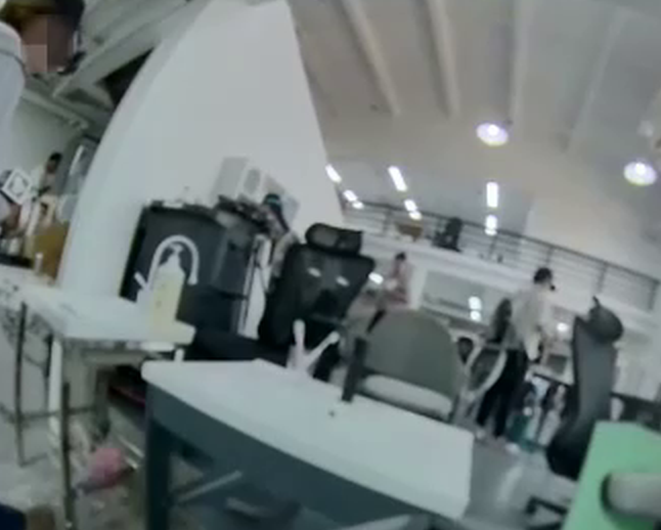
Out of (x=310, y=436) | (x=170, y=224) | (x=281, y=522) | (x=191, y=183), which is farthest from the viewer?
(x=191, y=183)

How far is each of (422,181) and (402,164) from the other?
0.568 m

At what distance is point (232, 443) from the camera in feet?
1.604

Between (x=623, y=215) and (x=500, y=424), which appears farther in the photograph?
(x=623, y=215)

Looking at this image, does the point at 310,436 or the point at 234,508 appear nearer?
the point at 310,436

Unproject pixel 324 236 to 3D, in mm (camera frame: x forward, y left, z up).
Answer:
(1727, 33, 152)

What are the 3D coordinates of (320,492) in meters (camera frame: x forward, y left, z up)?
(0.397, 0.035, -0.340)

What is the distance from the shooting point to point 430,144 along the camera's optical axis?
6.406 meters

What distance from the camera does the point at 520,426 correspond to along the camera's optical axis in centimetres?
204.0

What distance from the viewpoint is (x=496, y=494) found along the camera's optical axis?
1138 mm

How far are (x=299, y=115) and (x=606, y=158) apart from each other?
573.8 centimetres

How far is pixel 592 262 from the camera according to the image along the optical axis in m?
4.684

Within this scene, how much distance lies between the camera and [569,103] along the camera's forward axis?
180.31 inches

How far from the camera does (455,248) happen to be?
19.626 ft

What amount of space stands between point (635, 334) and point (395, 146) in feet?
20.415

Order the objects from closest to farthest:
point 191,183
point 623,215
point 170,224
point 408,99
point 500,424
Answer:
point 170,224
point 500,424
point 191,183
point 623,215
point 408,99

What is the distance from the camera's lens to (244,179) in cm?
301.4

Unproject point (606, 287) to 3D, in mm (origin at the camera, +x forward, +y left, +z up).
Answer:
(4453, -5155, -68)

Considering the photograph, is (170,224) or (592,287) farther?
(592,287)

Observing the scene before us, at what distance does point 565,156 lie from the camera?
5255mm

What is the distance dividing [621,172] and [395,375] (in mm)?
7020

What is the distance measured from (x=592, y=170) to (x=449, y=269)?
367.1 centimetres

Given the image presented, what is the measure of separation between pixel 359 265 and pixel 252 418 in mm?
1161
